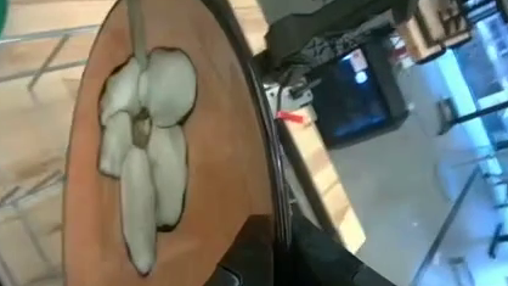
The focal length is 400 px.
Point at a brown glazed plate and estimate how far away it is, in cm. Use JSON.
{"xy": [236, 191], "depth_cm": 11.6}
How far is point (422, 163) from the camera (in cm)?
337.5
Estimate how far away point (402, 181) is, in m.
3.033
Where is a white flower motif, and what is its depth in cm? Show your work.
Pixel: (150, 94)
Opposite edges: (131, 261), (153, 51)
Size in pixels = sqrt((153 - 131)^2 + (261 - 51)^2) = 211 px
Real size ≈ 8.6 cm
Depth = focal length * real size / size in pixels = 400 * 8.6 / 211 = 16.3 cm
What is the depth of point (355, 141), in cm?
224.5
